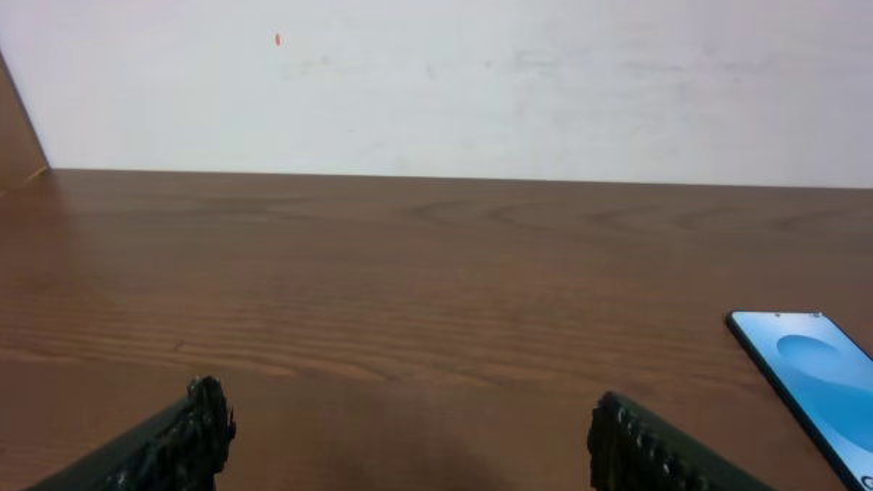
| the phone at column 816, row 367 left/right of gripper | Right |
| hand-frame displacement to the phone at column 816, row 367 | 10.8 inches right, 5.4 inches down, 7.1 inches forward |
